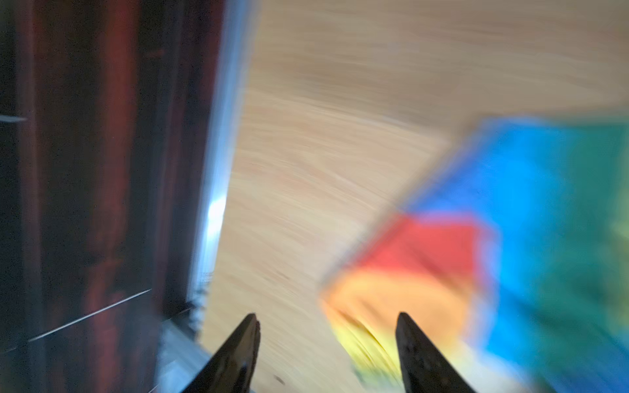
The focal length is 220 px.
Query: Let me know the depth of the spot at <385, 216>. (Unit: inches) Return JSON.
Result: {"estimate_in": 8.7}
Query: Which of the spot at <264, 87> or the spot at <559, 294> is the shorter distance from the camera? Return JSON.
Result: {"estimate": "spot at <559, 294>"}
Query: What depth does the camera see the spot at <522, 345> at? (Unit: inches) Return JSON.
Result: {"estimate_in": 7.3}
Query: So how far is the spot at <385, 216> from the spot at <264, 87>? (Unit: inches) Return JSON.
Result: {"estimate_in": 7.8}
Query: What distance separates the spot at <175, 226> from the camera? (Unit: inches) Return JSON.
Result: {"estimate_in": 14.1}
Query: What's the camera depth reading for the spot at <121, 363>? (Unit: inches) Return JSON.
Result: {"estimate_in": 14.5}
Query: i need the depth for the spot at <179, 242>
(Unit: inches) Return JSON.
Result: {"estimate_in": 14.6}
